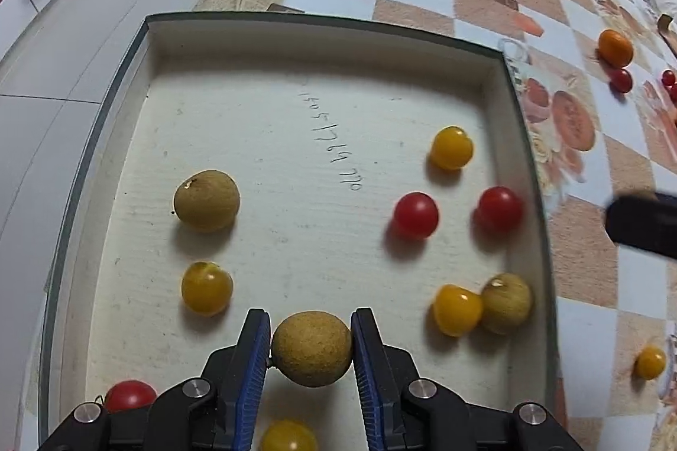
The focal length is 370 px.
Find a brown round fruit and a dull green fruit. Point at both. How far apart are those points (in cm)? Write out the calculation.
Brown round fruit: at (206, 201), depth ≈ 14.2 cm
Dull green fruit: at (505, 295), depth ≈ 13.8 cm
Difference across the image ≈ 13.1 cm
Depth difference = 14.2 − 13.8 = 0.4 cm
Total distance = √(difference across the image² + depth difference²) = √(13.1² + 0.4²) = 13.1 cm
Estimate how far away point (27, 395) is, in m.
0.134
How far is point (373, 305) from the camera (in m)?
0.155
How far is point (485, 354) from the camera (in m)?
0.150
